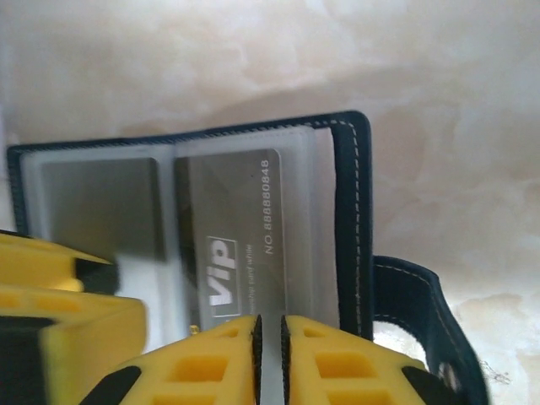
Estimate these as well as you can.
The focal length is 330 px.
[request] What's the distance to the card holder at x=167, y=206 from the camera position?
(A) 5.9 cm
(B) 12.6 cm
(C) 4.0 cm
(D) 8.6 cm
[reply] B
[request] Would moving the gripper 2 cm in its pointing direction leave it still before the grey credit card at x=229, y=191?
(A) No
(B) Yes
[reply] B
[request] Operator question: how far should I jog the arm left/right and up/down to center on the card holder at x=167, y=206?
(A) right by 4.0 cm, then up by 1.7 cm
(B) left by 4.0 cm, then up by 1.7 cm
[reply] B
[request] Is the target, the grey credit card at x=229, y=191, left or right of where the fingers are?
(A) left
(B) right
[reply] A
